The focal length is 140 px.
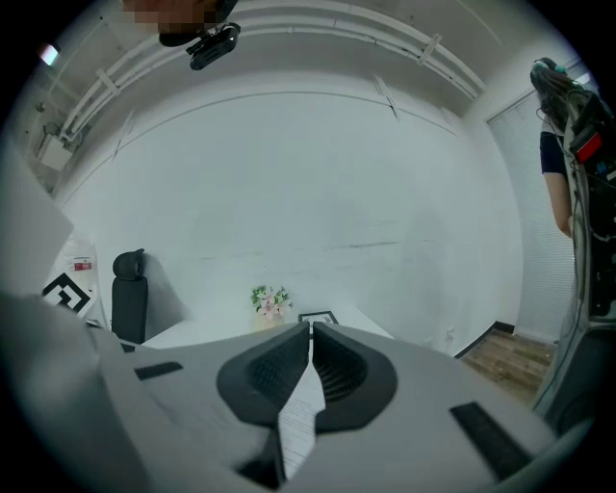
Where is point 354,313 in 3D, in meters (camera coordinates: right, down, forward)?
(0.211, 0.304, 0.635)

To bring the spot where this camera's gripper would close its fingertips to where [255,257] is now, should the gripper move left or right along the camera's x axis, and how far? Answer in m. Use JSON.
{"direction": "left", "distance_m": 0.244}

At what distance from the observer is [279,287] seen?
651mm

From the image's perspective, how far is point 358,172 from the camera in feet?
2.330

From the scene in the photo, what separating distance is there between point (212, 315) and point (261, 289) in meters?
0.336

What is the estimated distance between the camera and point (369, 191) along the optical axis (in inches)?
27.95

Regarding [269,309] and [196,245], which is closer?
[269,309]

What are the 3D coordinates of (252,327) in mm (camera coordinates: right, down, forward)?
(-243, 336, 550)

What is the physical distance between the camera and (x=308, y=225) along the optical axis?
674mm

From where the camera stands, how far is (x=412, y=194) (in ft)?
2.411

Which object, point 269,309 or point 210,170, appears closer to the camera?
point 269,309

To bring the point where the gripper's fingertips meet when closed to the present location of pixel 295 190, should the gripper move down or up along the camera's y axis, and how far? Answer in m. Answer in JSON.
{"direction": "up", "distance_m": 0.339}

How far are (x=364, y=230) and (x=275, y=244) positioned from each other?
0.436 m

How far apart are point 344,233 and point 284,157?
50.3 cm

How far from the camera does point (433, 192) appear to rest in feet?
2.473

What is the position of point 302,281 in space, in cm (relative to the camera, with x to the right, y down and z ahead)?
(-3.3, 15.2, 66.0)

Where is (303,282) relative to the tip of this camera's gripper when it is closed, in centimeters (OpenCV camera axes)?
(-2.1, 10.3, 55.3)

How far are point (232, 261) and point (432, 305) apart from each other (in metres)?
1.173

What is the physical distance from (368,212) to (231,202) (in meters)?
0.688

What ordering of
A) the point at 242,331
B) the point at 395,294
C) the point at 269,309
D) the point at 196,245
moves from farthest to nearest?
the point at 395,294 > the point at 196,245 > the point at 242,331 > the point at 269,309

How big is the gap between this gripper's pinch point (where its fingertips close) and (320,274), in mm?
569

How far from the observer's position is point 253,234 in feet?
2.137

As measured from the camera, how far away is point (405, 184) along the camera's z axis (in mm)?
735

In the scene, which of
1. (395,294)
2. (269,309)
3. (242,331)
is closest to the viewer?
(269,309)

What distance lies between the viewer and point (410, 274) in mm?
708

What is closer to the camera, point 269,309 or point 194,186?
point 269,309

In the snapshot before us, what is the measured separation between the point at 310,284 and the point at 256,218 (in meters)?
0.402
